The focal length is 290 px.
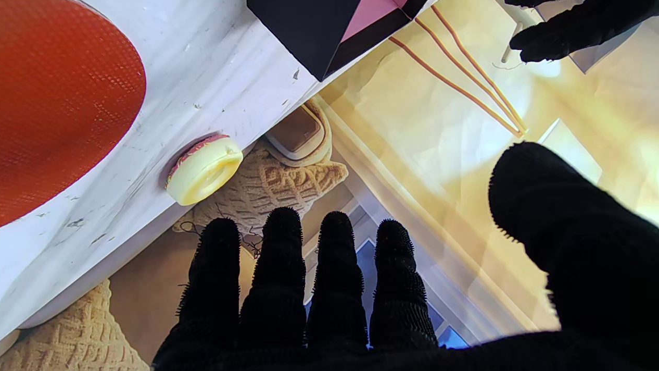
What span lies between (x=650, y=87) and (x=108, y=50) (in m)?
1.267

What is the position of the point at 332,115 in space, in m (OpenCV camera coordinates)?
(0.006, -0.144, 0.591)

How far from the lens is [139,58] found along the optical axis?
0.162m

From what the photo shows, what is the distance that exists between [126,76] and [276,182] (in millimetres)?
391

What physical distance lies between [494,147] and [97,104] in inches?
27.89

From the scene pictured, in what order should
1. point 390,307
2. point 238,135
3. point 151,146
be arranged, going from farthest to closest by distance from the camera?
1. point 238,135
2. point 151,146
3. point 390,307

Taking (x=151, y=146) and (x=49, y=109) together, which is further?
(x=151, y=146)

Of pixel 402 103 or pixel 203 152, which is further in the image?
pixel 402 103

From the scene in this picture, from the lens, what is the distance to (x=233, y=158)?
31.9 cm

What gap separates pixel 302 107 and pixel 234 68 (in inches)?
13.50

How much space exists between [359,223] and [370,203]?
0.149 ft

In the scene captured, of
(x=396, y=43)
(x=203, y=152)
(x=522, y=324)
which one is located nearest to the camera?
(x=203, y=152)

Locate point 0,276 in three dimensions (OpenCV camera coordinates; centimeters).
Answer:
(-27.2, 7.5, 22.8)

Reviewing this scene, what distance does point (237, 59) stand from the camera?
0.790ft

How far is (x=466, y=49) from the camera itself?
0.709 metres

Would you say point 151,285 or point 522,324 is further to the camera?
point 522,324

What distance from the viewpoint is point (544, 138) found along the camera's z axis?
2.260 feet

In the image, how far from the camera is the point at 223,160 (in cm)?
30.3

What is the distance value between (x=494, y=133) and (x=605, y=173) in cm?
32.3

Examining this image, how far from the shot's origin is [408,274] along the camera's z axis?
0.343ft

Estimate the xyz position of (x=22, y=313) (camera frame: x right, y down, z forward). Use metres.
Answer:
(-0.351, 0.147, 0.315)

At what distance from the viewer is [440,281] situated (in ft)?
1.819

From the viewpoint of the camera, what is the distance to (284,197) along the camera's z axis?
1.784 feet
